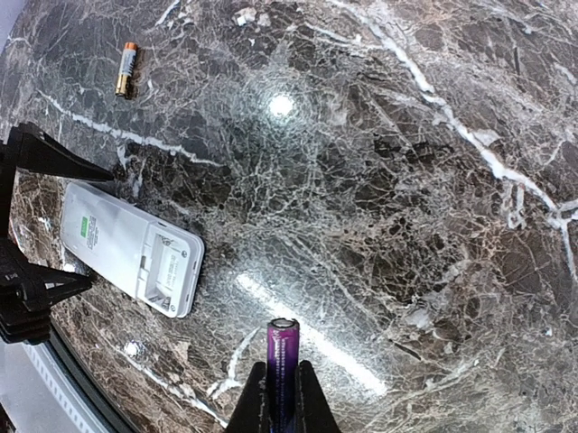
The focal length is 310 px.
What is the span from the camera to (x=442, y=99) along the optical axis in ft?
0.430

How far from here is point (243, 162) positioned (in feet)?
0.555

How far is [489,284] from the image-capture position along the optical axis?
0.414 ft

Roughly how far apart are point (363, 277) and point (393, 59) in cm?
11.3

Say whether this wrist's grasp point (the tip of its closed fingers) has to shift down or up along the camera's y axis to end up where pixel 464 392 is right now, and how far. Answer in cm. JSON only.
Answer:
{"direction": "down", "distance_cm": 4.4}

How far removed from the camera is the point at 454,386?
132mm

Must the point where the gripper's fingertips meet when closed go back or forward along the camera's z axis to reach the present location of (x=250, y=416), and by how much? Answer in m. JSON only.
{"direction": "back", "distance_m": 0.031}

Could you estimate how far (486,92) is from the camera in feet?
0.402

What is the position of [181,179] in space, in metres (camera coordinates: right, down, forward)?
(-0.061, -0.023, 0.184)

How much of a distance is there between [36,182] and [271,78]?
274 mm

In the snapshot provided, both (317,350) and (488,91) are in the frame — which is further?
(317,350)

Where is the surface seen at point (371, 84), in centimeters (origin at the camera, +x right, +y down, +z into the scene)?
(4.6, -6.8, 14.3)

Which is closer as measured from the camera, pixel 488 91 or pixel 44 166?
pixel 488 91

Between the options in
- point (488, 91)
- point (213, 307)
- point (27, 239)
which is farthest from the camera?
point (27, 239)

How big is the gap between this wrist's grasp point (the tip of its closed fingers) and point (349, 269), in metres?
0.072

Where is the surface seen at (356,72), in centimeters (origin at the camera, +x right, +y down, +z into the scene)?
(3.9, -7.5, 14.5)

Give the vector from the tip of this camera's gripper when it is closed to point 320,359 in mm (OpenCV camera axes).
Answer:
(21, 27, 64)

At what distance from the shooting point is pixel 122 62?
0.191 m

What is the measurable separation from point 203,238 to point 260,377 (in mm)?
113

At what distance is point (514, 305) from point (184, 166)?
202 millimetres

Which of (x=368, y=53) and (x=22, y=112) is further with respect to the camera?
(x=22, y=112)

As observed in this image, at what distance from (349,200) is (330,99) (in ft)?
0.175

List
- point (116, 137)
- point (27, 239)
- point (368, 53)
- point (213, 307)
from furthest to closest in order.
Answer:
point (27, 239) → point (116, 137) → point (213, 307) → point (368, 53)

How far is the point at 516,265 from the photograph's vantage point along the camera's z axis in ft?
0.397

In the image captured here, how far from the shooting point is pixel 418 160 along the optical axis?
0.450ft

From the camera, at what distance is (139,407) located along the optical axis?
0.702 ft
